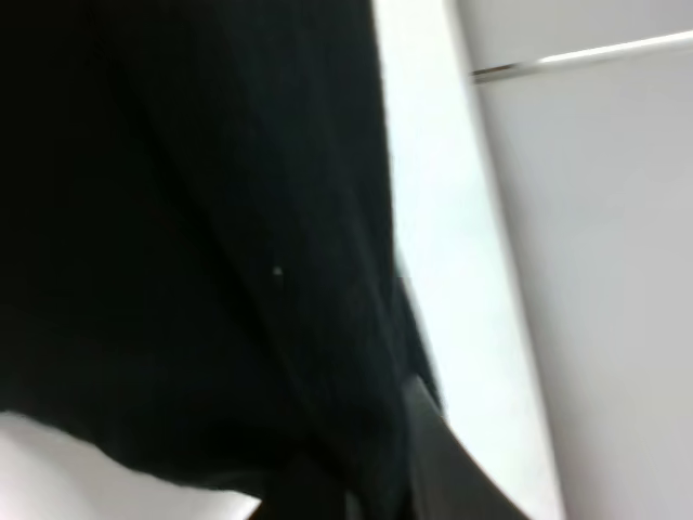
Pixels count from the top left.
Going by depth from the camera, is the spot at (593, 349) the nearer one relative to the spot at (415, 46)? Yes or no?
No
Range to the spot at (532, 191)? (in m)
0.364m
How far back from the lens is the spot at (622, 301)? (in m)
0.370m
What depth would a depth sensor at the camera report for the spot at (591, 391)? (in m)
0.405m
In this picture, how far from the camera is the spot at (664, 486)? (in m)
0.404m
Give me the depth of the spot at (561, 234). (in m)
0.373m
